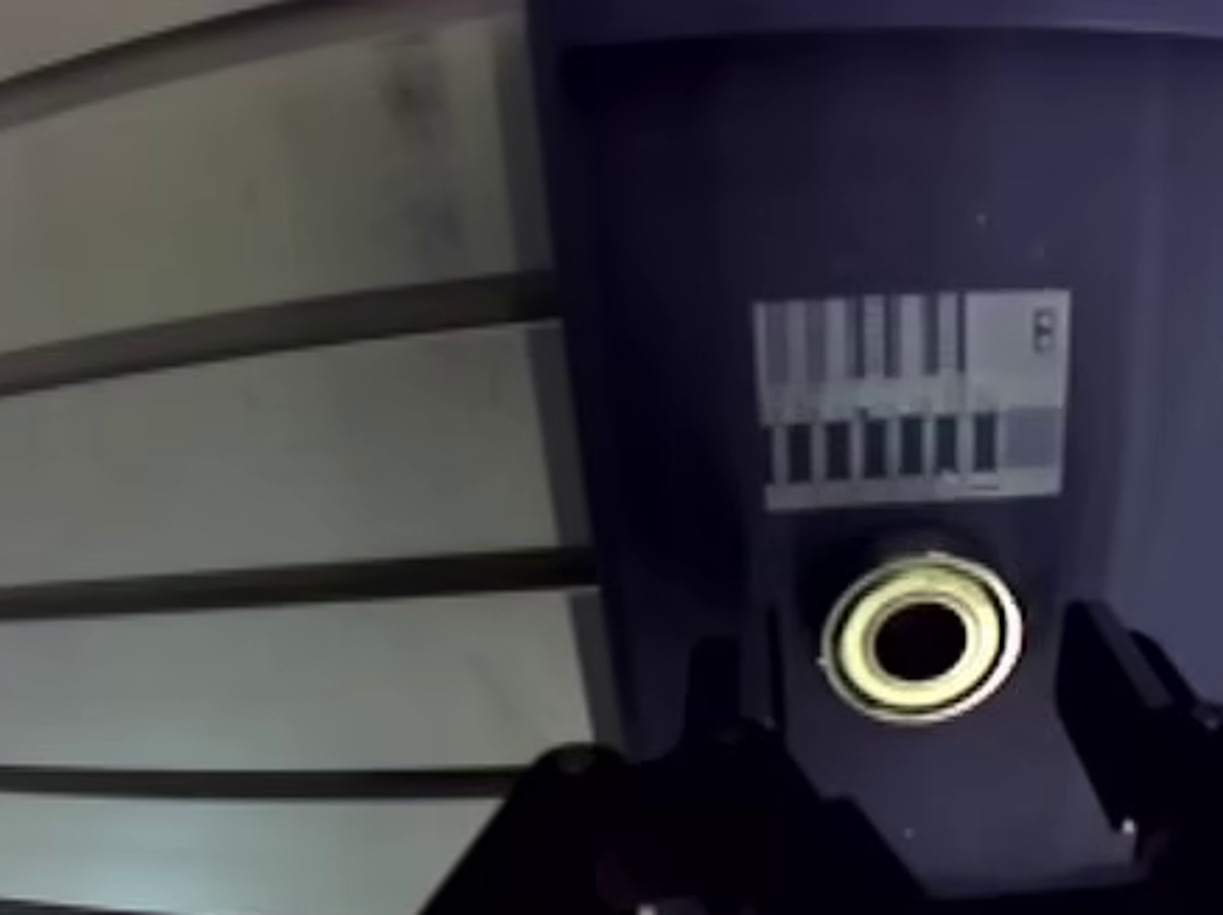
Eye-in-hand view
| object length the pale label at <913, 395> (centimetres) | 5.0 |
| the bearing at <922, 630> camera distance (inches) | 7.1 |
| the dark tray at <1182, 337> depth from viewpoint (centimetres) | 16.3 |
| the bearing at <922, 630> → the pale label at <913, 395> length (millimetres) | 40 |
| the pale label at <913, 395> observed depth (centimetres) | 16.8 |
